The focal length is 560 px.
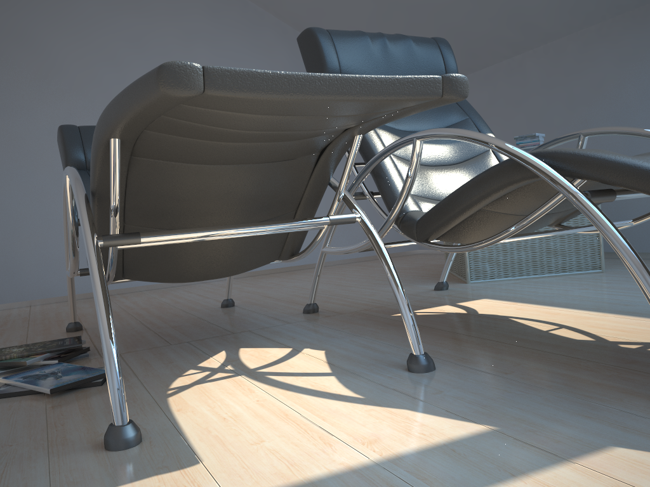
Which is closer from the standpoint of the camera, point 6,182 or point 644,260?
point 644,260

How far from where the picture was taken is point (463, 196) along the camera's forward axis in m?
1.64

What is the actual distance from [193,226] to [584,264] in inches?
89.2

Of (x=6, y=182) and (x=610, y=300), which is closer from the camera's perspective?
(x=610, y=300)

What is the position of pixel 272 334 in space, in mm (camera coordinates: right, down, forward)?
(-202, 351, 2168)

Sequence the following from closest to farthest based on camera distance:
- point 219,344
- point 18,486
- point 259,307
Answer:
point 18,486, point 219,344, point 259,307

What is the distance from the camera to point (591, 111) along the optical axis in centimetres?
368

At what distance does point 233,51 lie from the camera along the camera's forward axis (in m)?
4.66

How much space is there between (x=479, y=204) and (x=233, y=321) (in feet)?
4.38

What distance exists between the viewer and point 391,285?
1569 millimetres

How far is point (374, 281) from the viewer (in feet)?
11.7

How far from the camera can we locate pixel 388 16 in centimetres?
427

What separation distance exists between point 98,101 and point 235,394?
3427 millimetres

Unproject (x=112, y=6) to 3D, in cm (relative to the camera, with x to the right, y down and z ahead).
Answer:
(-160, -179, 423)

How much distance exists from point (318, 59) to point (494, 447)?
1784 millimetres

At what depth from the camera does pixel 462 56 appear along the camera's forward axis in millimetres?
4426

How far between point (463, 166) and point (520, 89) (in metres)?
2.25

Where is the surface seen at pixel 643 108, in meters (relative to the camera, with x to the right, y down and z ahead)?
(1.91, -0.81, 3.37)

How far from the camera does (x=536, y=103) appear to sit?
4067mm

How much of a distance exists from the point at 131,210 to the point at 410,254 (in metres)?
4.12

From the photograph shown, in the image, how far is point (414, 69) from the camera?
255 cm

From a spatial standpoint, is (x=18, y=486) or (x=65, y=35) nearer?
(x=18, y=486)

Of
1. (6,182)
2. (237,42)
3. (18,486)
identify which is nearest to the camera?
(18,486)
